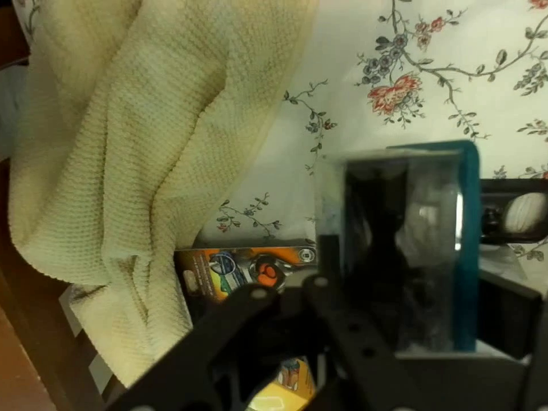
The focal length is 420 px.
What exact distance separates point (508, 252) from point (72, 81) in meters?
0.35

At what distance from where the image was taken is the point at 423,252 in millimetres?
130

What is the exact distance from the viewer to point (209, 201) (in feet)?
1.18

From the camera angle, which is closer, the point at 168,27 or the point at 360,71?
the point at 168,27

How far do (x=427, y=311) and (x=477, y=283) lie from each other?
0.062ft

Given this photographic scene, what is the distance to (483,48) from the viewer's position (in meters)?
0.27

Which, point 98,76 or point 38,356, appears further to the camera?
point 38,356

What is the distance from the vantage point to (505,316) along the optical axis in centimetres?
9.6

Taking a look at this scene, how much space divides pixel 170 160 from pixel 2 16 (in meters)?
0.15

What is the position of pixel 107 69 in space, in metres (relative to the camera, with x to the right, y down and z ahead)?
(-0.102, -0.084, 0.268)

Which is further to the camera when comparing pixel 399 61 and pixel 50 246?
pixel 50 246

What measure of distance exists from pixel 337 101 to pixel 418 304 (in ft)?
0.67

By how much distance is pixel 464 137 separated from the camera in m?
0.31

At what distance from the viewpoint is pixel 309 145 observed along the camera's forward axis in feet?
1.07

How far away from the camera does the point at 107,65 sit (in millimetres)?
271

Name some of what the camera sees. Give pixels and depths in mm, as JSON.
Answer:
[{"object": "cream blanket", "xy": [178, 113], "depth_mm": 288}, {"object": "printed pack", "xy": [247, 269], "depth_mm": 385}]

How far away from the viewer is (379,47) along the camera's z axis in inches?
11.02

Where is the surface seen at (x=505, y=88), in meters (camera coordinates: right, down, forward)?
(0.163, -0.083, 0.283)
